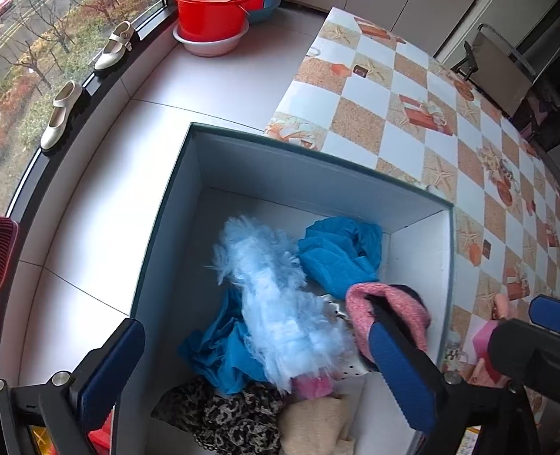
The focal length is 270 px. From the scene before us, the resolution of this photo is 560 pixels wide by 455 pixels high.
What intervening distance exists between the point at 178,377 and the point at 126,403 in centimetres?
7.9

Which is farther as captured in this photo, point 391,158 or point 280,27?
point 280,27

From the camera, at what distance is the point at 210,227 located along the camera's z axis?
0.232 metres

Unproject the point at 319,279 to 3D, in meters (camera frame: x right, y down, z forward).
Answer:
(0.030, 0.039, 0.198)

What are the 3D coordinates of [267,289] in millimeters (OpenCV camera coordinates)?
(-7, 37, 157)

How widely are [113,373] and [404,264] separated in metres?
0.235

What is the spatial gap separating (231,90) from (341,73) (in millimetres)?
748

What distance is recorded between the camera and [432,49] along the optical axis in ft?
3.574

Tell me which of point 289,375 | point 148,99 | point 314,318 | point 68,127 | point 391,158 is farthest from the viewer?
point 148,99

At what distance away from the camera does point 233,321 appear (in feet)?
0.553

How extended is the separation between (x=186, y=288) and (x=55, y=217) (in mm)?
808

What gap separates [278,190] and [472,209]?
0.931ft

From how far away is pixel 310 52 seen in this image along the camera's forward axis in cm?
32.2

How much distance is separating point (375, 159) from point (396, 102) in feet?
0.383

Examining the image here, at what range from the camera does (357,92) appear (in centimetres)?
30.9

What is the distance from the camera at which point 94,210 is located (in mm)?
728

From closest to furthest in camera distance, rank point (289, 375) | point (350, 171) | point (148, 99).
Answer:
point (289, 375)
point (350, 171)
point (148, 99)

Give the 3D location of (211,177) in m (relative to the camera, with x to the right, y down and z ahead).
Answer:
(-0.058, -0.043, 0.221)

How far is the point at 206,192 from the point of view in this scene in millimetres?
239

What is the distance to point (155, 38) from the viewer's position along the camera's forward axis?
802 mm

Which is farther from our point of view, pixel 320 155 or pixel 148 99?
pixel 148 99

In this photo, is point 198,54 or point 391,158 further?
point 198,54

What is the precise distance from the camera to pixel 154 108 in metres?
0.862
